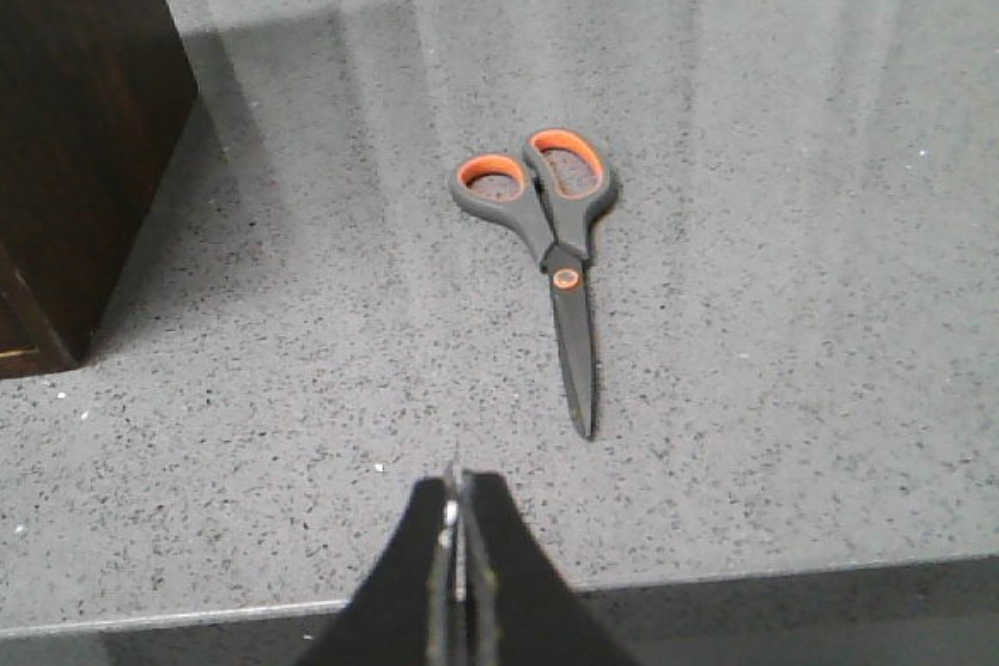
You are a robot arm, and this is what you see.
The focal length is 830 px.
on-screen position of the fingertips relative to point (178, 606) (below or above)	above
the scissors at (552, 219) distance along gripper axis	282 mm
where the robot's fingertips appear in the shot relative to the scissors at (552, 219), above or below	below
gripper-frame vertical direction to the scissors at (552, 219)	down
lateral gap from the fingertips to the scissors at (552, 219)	47 mm right
